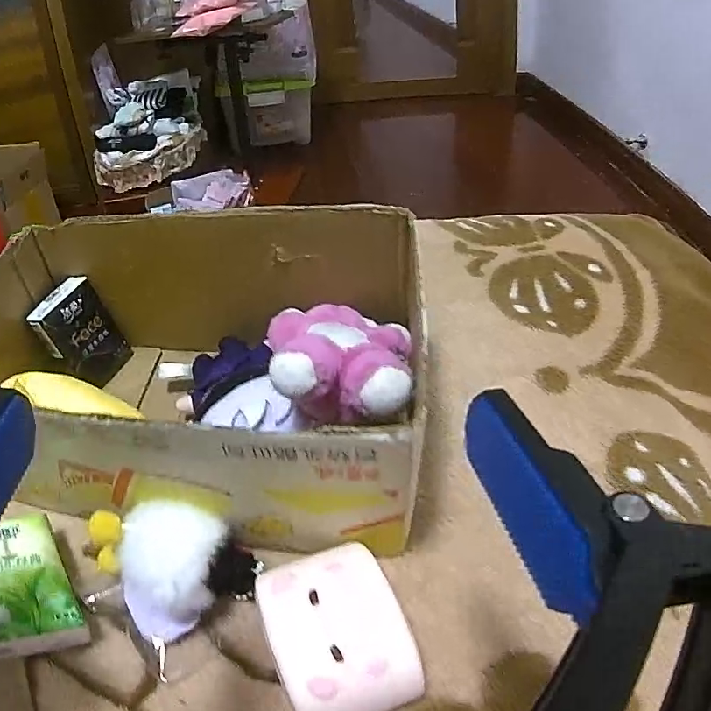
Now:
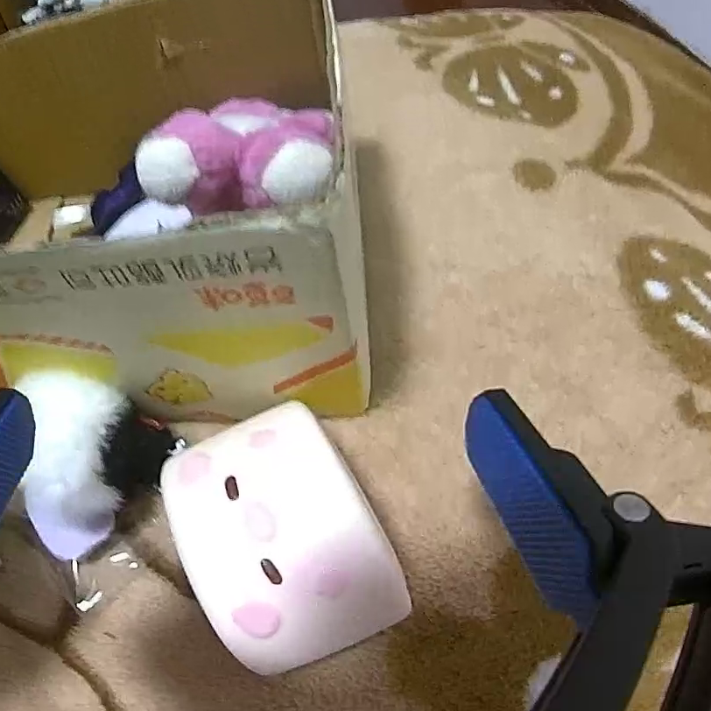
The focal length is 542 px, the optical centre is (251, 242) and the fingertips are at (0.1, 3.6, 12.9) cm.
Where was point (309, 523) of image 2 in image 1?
[366, 626]
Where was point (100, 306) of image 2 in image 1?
[238, 468]
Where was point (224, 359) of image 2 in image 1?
[311, 509]
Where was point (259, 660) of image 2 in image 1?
out of view
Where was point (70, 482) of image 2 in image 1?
[181, 587]
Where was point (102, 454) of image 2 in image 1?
[210, 569]
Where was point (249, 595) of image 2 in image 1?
[318, 670]
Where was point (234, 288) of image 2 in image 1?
[340, 468]
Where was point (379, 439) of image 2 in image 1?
[409, 575]
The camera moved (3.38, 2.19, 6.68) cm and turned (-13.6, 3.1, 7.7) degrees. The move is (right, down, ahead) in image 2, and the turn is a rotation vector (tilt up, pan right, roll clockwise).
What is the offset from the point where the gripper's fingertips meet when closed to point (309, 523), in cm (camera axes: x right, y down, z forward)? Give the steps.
Match in image 1: (366, 626)
Lens distortion: too large to triangulate
Depth by eye ≈ 12.4 cm
Right of the camera ≈ 1.5 cm
Down from the camera ≈ 7.2 cm
From the fingertips = (right, down, depth) - fingertips = (1.5, 7.2, 12.4) - (0.1, 3.6, 12.9) = (1.4, 3.6, -0.5) cm
Between the fingers? no
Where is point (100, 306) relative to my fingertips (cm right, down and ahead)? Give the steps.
Match in image 1: (238, 468)
Lens distortion: small
With the camera's turn undone = (238, 468) rotated by (13.6, -3.1, -7.7) degrees = (231, 330)
Shift in x = 231 - 100 = 131 px
Pixels from centre = 231 - 251 = -20 px
Depth = (focal length · move right - pixels from centre · move ahead) / shift = (542 · 3.38 - (-20) · 6.68) / 131 = (1831.96 - (-133.6)) / 131 = 1965.56 / 131 = 15.0 cm
Right of the camera ≈ -4.3 cm
Down from the camera ≈ 1.9 cm
From the fingertips = (right, down, depth) - fingertips = (-4.3, 1.9, 15.0) - (0.1, 3.6, 12.9) = (-4.4, -1.7, 2.1) cm
Between the fingers? no
